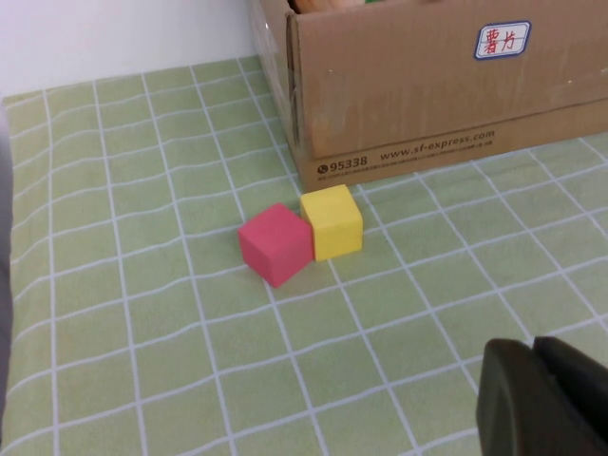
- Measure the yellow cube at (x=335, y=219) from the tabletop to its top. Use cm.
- Around 3.8 centimetres
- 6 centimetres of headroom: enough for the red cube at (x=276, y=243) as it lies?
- Yes
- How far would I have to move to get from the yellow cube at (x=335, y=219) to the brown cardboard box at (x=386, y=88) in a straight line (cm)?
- Around 9.7 centimetres
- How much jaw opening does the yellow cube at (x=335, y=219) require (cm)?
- Around 3.4 centimetres
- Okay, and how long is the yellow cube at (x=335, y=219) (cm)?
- Around 5.0 centimetres
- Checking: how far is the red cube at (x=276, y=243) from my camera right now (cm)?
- Around 38.5 centimetres
